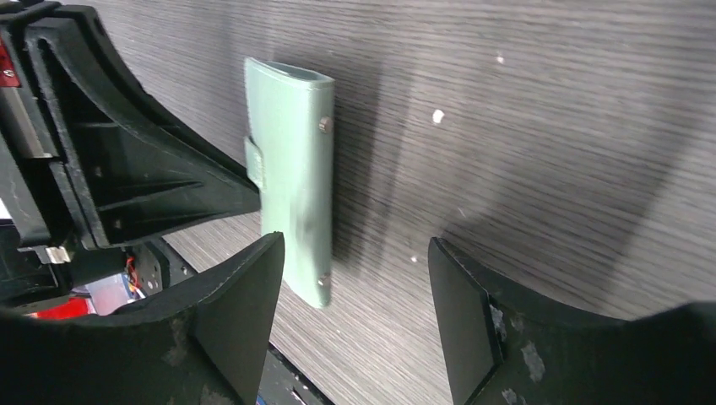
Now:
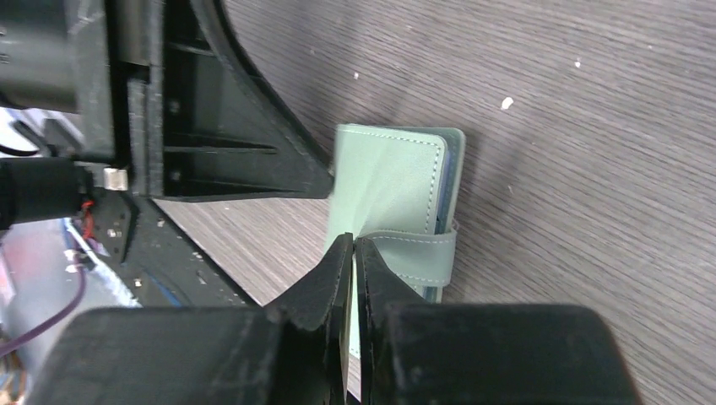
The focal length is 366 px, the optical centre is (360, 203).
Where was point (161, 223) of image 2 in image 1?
[185, 271]
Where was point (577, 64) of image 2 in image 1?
[500, 59]
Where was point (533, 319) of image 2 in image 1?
on the gripper
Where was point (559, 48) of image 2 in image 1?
[476, 44]
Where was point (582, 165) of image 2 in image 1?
[530, 177]
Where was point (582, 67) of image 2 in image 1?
[505, 61]
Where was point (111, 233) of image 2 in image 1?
[150, 285]
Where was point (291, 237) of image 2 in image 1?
hidden
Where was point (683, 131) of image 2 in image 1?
[637, 120]
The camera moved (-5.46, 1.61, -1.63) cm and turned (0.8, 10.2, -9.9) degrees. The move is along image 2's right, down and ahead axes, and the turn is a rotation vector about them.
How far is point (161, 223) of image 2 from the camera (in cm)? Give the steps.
In image 1: (185, 271)
Lens distortion: small
With the camera's turn undone = (185, 271) rotated by (-0.8, -10.2, 9.9) degrees = (85, 244)
Parallax in x = 85 - 161 = -76 px
Pixels from centre = 85 - 360 = -275 px
Depth = (focal length · move right - pixels from centre · move ahead) / parallax = (366 · (-5.46) - (-275) · (-1.63)) / (-76) = (-1998.36 - 448.25) / (-76) = -2446.61 / (-76) = 32.2 cm
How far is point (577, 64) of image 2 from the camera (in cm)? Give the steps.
In image 1: (500, 59)
Lens distortion: small
With the camera's turn undone = (500, 59) rotated by (-0.8, -10.2, 9.9) degrees = (450, 92)
Parallax in x = 450 - 577 = -127 px
Pixels from centre = 450 - 360 = 90 px
Depth = (focal length · move right - pixels from centre · move ahead) / parallax = (366 · (-5.46) - 90 · (-1.63)) / (-127) = (-1998.36 - (-146.7)) / (-127) = -1851.66 / (-127) = 14.6 cm
